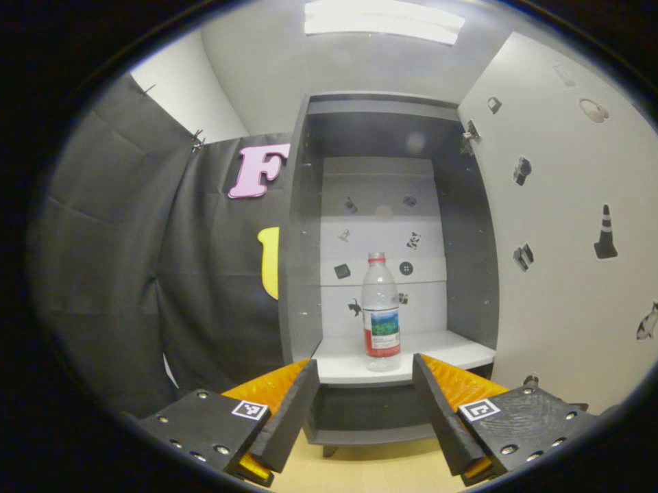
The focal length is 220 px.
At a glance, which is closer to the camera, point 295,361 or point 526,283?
point 526,283

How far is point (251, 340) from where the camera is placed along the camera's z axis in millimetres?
721

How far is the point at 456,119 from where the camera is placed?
378mm

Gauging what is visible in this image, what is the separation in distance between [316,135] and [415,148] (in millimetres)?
315

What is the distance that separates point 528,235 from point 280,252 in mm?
383

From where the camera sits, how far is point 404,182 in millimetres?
662

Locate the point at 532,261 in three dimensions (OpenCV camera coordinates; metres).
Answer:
(0.288, 0.025, 0.208)

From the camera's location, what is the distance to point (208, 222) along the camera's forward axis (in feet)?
2.835

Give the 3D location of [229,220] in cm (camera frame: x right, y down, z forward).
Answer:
(-43.8, -12.8, 86.9)

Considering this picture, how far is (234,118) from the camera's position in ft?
6.298

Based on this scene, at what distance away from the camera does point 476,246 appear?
1.307 feet

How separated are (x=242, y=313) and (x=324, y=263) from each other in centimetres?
41.1

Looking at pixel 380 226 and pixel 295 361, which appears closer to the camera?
pixel 295 361

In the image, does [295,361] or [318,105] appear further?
[318,105]

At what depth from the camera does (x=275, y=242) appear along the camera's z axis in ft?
2.620

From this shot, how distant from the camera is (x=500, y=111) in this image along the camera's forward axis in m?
0.219

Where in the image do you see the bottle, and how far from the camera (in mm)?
[380, 313], 333 mm

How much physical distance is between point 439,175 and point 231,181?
0.903 metres
